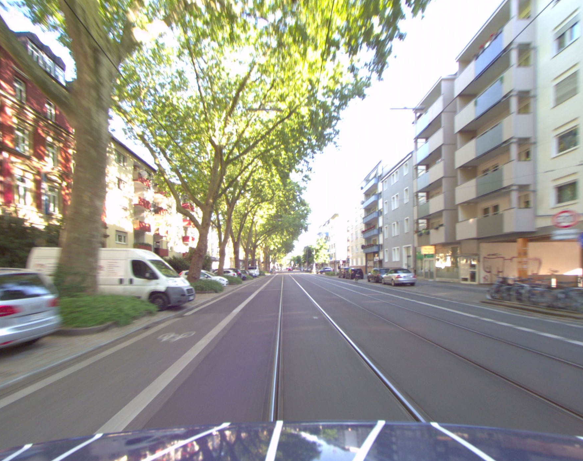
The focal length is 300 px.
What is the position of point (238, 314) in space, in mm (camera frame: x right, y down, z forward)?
(-1956, 3084, 10639)

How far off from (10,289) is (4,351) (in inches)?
45.1

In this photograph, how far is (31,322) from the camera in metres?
5.30

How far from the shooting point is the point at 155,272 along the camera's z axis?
11.0 meters

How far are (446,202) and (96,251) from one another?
26.0 metres

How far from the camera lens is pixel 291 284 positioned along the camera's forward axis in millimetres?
26737

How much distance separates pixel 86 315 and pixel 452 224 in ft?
87.9

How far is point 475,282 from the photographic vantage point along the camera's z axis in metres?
25.7

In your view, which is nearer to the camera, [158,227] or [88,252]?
[88,252]

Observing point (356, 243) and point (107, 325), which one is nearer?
point (107, 325)

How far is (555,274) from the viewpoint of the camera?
2344cm

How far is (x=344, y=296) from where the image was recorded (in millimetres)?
16133

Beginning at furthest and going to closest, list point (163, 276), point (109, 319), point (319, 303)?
point (319, 303) > point (163, 276) > point (109, 319)

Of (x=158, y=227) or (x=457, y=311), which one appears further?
(x=158, y=227)

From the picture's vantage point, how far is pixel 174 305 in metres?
10.8

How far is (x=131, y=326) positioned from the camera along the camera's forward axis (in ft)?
26.6

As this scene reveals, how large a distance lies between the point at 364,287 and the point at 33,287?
68.3 feet

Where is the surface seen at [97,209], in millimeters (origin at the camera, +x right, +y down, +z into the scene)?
(-5850, -611, 8991)

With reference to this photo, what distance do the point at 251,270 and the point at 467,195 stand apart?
128 feet

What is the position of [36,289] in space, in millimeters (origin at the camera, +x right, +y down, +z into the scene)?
(-5198, 1203, 5814)

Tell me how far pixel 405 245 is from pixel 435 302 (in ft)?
79.2

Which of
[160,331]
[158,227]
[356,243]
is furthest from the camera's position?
[356,243]

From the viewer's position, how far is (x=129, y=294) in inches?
424
